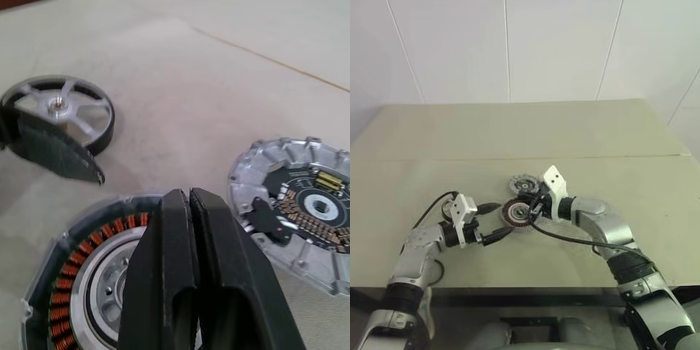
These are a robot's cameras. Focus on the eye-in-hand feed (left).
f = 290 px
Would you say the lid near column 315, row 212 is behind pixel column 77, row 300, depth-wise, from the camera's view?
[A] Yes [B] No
A

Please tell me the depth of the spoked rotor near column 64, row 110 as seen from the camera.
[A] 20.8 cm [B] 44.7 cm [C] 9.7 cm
A

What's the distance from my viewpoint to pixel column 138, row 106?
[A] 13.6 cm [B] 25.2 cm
B

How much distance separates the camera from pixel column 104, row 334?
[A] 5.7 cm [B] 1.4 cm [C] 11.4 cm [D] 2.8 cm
C

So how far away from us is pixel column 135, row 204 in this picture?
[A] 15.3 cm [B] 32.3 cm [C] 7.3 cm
A

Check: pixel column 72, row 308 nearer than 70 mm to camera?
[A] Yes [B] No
B

